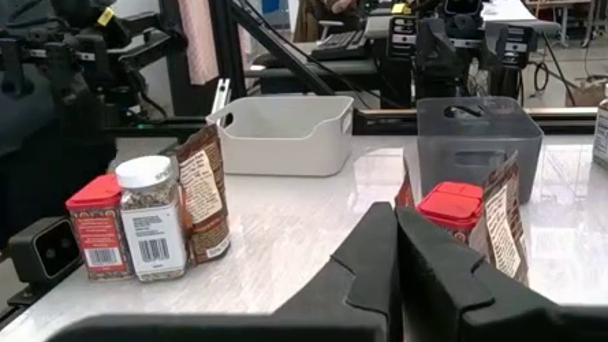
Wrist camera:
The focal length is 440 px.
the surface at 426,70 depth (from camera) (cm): 56.3
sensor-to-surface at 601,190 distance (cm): 49.1
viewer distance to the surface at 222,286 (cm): 40.5
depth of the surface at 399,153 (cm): 66.8
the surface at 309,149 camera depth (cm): 59.4
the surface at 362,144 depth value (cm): 72.3
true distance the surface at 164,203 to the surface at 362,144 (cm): 40.0
